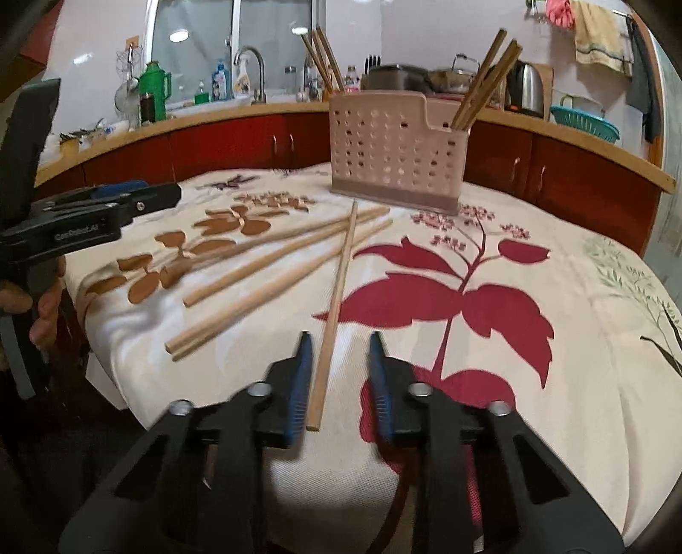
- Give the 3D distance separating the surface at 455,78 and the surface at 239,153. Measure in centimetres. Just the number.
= 86.6
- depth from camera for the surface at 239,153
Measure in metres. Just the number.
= 0.790
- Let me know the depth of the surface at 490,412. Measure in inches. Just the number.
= 2.6
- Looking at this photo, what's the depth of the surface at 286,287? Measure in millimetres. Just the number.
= 178
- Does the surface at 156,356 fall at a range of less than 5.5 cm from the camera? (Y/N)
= N
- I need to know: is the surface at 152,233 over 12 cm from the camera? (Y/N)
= Y
